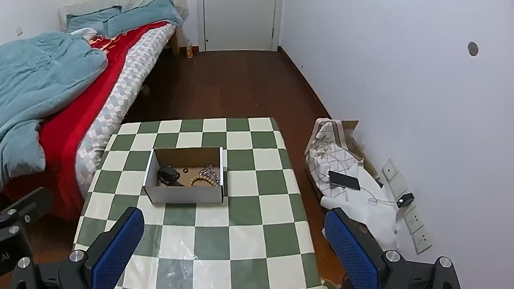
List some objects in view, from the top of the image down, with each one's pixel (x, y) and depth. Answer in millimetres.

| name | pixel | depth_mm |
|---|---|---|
| blue pillow | [95, 20] | 1692 |
| white bag | [326, 150] | 958 |
| gray cardboard box | [188, 162] | 561 |
| white wall socket | [389, 170] | 787 |
| silver metal chain | [209, 171] | 566 |
| black smartphone | [336, 178] | 837 |
| white wall socket | [398, 185] | 721 |
| black charger | [406, 199] | 622 |
| white wall socket | [413, 221] | 604 |

